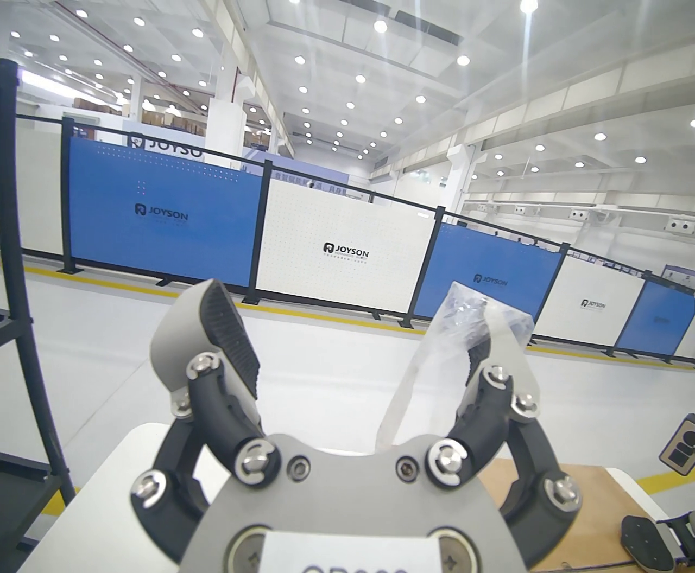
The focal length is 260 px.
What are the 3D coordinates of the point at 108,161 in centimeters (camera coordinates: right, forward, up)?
(-177.1, 174.4, 89.8)

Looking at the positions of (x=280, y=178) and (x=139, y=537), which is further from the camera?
(x=280, y=178)

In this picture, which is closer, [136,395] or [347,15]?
[136,395]

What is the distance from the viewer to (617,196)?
7.558 meters

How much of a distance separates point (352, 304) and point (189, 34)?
10.978 metres

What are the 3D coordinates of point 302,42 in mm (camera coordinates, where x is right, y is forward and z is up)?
(-1719, 8002, 7964)

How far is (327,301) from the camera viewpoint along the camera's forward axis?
2395 millimetres

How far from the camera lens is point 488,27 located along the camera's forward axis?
19.865 feet

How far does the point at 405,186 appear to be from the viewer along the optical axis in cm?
1073.0

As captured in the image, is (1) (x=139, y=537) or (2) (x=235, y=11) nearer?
(1) (x=139, y=537)

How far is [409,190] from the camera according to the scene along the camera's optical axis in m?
10.782

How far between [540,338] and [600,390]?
81.1 centimetres

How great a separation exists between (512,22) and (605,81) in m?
2.860

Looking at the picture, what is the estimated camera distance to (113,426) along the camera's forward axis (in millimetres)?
963

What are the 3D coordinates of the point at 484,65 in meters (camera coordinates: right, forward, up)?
(3.755, 7.165, 6.476)

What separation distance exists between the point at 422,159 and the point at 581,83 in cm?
530.2

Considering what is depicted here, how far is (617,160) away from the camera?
7520 mm

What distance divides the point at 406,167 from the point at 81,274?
35.558ft

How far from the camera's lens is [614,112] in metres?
6.170

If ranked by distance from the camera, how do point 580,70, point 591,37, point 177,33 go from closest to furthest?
point 591,37, point 580,70, point 177,33

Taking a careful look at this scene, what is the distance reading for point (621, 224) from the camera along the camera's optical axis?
7.370 meters

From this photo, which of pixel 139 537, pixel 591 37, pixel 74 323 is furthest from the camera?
pixel 591 37

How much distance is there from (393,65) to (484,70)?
2754 mm
